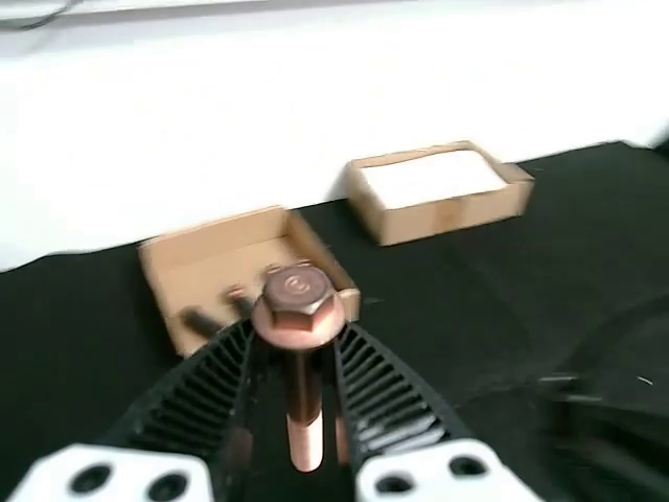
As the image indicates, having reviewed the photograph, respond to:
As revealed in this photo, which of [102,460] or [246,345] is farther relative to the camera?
[246,345]

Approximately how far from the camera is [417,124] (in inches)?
21.70

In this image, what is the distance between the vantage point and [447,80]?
0.525 metres

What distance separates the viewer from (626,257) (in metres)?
0.504

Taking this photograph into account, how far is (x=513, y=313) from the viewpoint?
438 mm

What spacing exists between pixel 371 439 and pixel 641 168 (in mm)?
706

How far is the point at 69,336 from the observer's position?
0.408 meters

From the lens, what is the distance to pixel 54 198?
0.440 metres

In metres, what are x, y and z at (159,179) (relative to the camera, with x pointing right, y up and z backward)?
(-0.166, 0.066, -0.473)

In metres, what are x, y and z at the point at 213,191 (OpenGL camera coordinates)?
(-0.120, 0.057, -0.507)

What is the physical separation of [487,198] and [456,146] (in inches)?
3.88

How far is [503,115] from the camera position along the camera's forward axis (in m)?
0.587

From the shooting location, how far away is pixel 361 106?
509 millimetres

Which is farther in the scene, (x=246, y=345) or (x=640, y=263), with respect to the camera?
(x=640, y=263)

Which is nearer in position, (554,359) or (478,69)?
(554,359)

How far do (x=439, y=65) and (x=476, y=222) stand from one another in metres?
0.175

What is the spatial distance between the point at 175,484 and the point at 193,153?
432 millimetres
